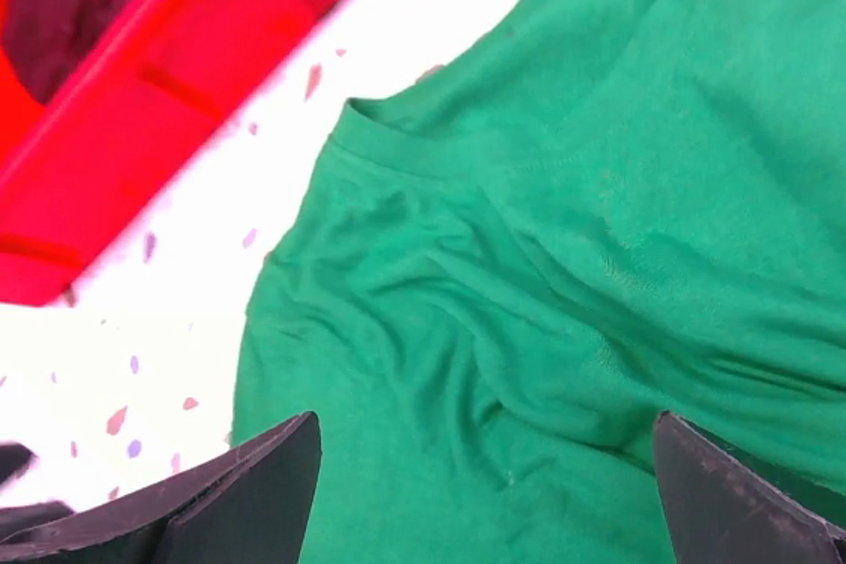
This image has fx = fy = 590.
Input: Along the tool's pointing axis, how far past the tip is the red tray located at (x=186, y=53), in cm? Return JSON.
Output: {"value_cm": 21.9}
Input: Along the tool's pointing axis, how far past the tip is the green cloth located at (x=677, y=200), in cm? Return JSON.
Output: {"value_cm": 9.2}
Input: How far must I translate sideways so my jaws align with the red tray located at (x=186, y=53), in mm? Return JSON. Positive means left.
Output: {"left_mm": 149}
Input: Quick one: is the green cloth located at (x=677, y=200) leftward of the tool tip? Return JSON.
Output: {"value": false}
